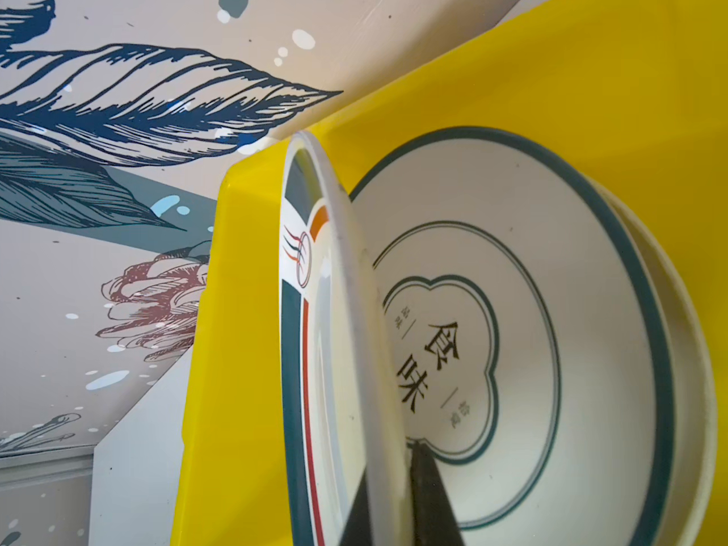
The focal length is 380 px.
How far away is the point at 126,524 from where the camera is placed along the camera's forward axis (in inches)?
22.20

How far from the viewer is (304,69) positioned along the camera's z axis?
26.7cm

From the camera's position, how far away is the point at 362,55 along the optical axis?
0.266 m

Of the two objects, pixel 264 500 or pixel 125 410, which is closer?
pixel 264 500

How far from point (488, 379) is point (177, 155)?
27.6cm

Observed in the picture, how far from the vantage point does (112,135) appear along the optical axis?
0.279 metres

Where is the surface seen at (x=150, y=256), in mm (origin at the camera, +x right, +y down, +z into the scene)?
(-201, -16, 389)

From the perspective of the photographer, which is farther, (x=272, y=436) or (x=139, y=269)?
(x=139, y=269)

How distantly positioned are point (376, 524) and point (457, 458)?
9.4 cm

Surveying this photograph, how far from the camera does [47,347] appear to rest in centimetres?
46.9

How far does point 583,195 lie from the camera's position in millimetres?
110

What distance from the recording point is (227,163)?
320mm

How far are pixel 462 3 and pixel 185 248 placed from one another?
1.034ft

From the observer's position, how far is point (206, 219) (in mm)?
365

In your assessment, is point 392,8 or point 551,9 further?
point 392,8

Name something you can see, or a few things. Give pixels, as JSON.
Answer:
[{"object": "top plate", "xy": [330, 326]}]

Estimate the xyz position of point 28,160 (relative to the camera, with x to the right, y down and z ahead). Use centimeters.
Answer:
(-22.7, -7.4, 28.2)

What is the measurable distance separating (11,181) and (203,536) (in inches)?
10.28
